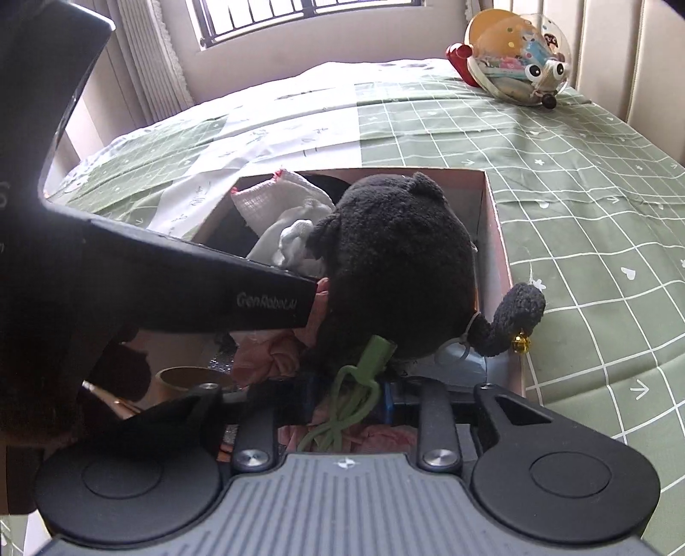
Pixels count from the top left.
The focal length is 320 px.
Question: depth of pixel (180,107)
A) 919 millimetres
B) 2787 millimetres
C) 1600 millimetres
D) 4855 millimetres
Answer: C)

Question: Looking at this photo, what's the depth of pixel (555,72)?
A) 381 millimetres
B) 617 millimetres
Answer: A)

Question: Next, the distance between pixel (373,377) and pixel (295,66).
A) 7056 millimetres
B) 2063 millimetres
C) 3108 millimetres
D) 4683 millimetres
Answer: B)

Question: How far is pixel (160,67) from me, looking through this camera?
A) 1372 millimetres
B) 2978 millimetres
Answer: A)

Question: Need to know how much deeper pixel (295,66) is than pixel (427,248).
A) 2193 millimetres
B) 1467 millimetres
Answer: B)

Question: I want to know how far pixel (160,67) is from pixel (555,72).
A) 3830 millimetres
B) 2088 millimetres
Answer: B)

